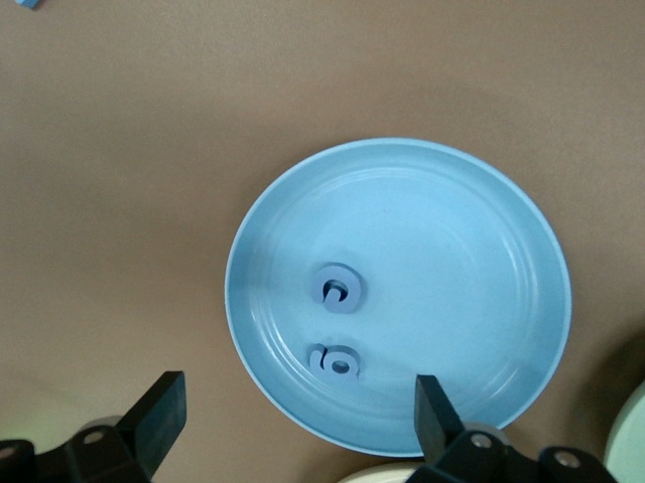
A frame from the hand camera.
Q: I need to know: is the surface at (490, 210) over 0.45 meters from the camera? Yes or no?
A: No
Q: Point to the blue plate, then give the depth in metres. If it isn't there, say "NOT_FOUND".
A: (455, 253), 0.231 meters
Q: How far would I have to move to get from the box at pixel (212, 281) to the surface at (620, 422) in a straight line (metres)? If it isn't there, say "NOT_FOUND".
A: NOT_FOUND
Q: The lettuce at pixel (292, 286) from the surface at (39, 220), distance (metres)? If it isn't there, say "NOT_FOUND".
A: NOT_FOUND
